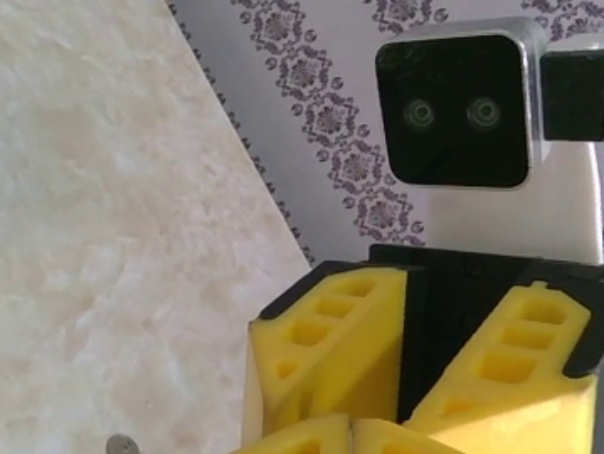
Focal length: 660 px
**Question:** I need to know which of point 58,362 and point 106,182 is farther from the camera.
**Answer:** Point 106,182

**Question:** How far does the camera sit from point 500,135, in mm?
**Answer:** Approximately 170 millimetres

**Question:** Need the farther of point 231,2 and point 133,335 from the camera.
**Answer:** Point 231,2

